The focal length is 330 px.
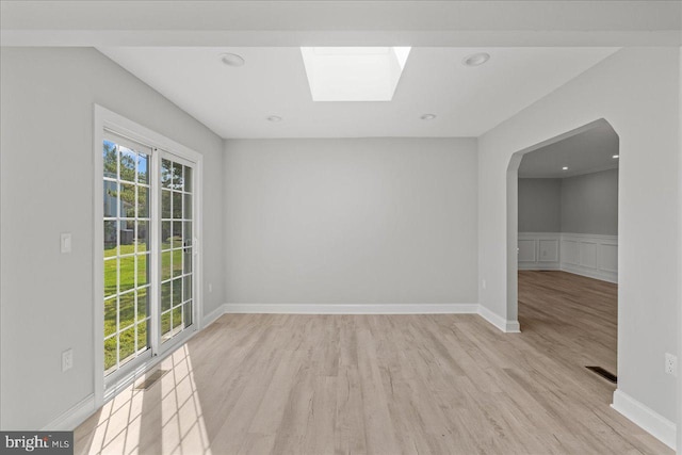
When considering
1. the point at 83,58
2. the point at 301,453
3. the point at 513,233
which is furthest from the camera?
the point at 513,233

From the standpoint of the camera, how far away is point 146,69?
2641 millimetres

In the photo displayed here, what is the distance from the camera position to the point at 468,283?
4.77 m

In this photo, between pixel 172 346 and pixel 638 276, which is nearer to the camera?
pixel 638 276

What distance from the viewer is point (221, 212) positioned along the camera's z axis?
471 centimetres

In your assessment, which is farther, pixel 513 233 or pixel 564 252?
pixel 564 252

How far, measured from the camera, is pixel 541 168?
764 centimetres

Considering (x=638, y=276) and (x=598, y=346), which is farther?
(x=598, y=346)

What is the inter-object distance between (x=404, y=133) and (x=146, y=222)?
3335mm

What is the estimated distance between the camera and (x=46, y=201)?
1917 mm

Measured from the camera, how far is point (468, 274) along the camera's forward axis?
4.77 meters

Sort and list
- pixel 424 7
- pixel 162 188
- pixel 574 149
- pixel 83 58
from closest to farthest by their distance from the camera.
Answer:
pixel 424 7
pixel 83 58
pixel 162 188
pixel 574 149

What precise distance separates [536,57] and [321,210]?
312 cm

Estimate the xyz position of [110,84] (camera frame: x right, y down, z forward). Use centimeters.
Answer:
(-174, -108, 247)

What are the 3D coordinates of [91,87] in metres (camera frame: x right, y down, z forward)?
(-1.74, -0.97, 2.28)

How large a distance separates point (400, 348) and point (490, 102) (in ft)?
8.92

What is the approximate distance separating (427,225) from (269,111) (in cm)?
269

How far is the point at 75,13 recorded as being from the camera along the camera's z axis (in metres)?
1.39

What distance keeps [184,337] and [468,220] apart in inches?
159

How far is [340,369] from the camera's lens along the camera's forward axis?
2936 mm

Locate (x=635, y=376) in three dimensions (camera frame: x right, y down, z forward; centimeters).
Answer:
(197, 100, 218)

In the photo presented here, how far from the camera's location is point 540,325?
4.18 m

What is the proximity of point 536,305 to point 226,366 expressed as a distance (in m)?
4.70
